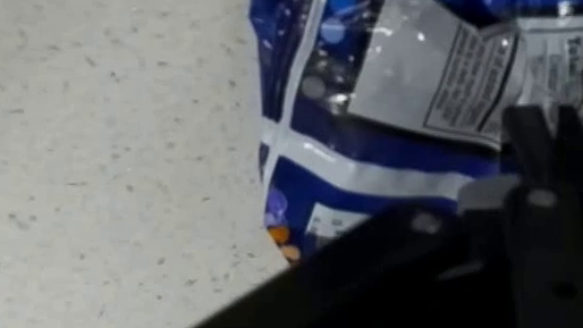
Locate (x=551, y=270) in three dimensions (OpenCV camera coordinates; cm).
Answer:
(3.2, 1.3, 10.1)

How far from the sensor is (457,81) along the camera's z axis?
162 mm

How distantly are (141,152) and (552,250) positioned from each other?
155 mm

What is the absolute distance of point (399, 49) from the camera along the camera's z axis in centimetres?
16.0

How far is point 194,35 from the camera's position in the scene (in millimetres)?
215

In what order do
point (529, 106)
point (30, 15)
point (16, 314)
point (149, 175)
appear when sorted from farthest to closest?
point (16, 314), point (149, 175), point (30, 15), point (529, 106)

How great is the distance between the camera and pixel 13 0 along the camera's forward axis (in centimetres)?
20.9

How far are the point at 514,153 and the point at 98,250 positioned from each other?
158 mm

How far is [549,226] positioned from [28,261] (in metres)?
0.195

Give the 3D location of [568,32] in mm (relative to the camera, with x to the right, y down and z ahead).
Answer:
(54, -25, 155)

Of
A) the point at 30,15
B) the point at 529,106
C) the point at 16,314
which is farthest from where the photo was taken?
the point at 16,314

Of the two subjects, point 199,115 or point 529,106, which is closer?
point 529,106

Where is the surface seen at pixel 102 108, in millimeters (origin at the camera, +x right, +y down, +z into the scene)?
(-50, -15, 231)

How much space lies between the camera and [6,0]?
0.209 meters

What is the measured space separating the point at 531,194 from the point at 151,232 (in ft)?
0.519

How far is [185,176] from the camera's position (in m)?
0.247

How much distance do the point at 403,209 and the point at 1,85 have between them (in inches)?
5.56

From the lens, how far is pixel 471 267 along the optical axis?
0.122 m

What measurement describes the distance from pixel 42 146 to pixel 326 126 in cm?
10.3

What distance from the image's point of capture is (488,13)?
15.3cm

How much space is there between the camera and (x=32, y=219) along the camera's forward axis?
10.23 inches

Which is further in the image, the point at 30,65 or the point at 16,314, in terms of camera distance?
the point at 16,314

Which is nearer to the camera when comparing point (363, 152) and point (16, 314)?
point (363, 152)
